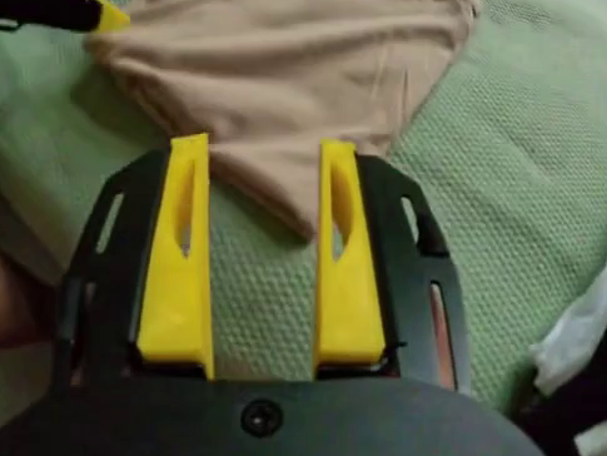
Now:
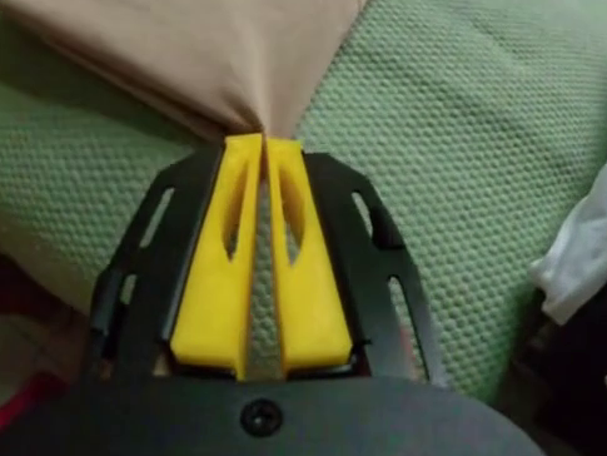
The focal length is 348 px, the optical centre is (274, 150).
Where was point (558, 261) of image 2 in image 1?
[552, 346]
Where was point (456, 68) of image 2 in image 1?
[489, 178]
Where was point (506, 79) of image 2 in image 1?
[531, 189]
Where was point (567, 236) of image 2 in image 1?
[562, 326]
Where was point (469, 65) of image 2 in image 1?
[501, 176]
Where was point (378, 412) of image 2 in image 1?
on the gripper
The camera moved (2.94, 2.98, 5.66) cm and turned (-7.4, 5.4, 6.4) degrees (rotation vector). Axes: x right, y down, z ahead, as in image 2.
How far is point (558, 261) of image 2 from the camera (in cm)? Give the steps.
In image 1: (552, 346)
Lens distortion: too large to triangulate
Estimated depth ≈ 15.8 cm
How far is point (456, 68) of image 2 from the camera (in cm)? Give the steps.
In image 1: (489, 178)
Lens distortion: too large to triangulate
Estimated depth ≈ 23.8 cm
